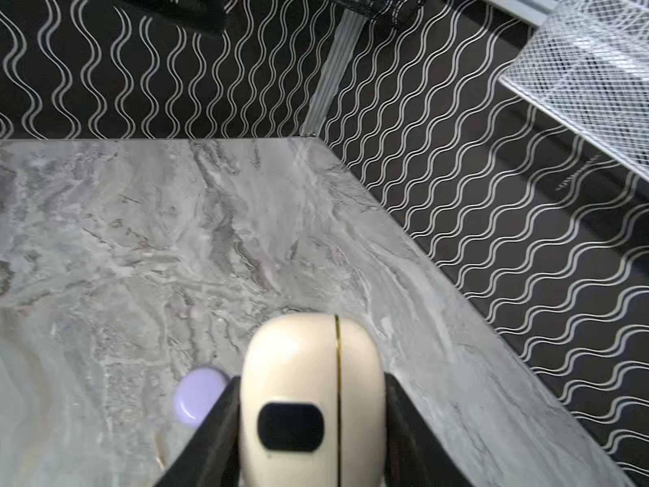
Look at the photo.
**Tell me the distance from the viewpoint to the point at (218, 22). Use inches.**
6.6 in

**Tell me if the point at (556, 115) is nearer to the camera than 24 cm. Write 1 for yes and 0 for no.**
0

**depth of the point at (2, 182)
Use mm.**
312 mm

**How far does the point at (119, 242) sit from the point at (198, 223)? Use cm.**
10.3 cm

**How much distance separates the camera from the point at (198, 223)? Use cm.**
40.3 cm

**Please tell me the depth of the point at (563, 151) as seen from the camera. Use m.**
0.457 m

